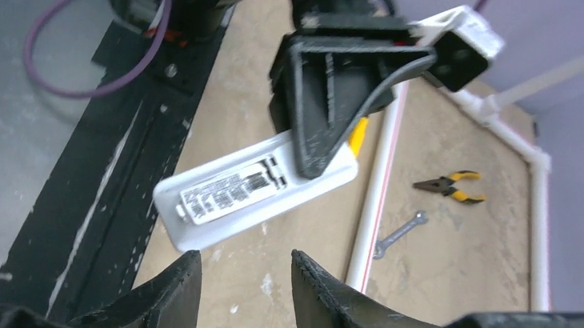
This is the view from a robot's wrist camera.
<question>Tell me the sideways distance I'd have to cover to line up with the printed white label at (243, 186). Use a full sentence.</question>
<answer>The side-to-side move that centers the gripper on the printed white label at (243, 186) is 0.2 cm left.</answer>
<question>if the hand moves 3.3 cm straight ahead, does it still fall short of the printed white label at (243, 186)</question>
<answer>yes</answer>
